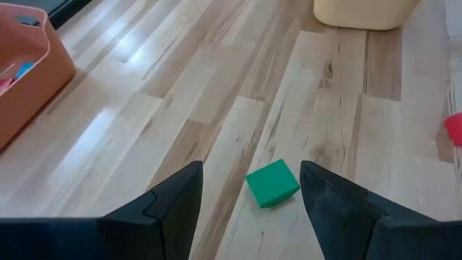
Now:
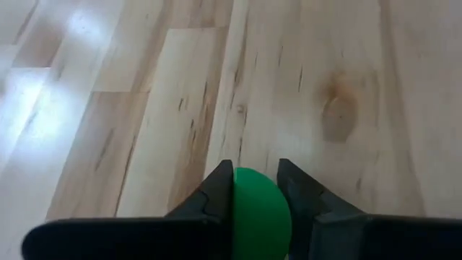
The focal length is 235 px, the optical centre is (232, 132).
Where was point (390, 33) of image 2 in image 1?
[357, 130]
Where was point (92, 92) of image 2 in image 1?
[187, 119]
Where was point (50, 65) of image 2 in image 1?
[163, 97]
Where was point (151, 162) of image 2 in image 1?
[216, 165]
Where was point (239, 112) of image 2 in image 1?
[269, 151]
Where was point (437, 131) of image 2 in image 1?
[368, 184]
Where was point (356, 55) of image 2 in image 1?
[337, 136]
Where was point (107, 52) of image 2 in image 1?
[199, 99]
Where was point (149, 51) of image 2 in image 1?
[225, 105]
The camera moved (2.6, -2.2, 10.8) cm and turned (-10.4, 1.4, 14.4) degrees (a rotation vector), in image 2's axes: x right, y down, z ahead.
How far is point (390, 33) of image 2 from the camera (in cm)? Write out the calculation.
Match in image 1: (357, 130)
Lens distortion: small
Corrected for the turn = (357, 130) rotated by (10.4, -1.4, -14.4) degrees = (344, 56)
Shift in x = 344 − 390 = -46 px
Pixels from centre = 344 − 232 = 112 px
Depth = (focal length × move right − pixels from centre × move ahead) / shift = (235 × 2.6 − 112 × 10.8) / (-46) = (611 − 1209.6) / (-46) = -598.6 / (-46) = 13.0 cm
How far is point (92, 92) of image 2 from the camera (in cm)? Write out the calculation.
Match in image 1: (187, 119)
Lens distortion: small
Corrected for the turn = (187, 119) rotated by (10.4, -1.4, -14.4) degrees = (173, 88)
Shift in x = 173 − 92 = 81 px
Pixels from centre = 173 − 232 = -59 px
Depth = (focal length × move right − pixels from centre × move ahead) / shift = (235 × 2.6 − (-59) × 10.8) / 81 = (611 − (-637.2)) / 81 = 1248.2 / 81 = 15.4 cm
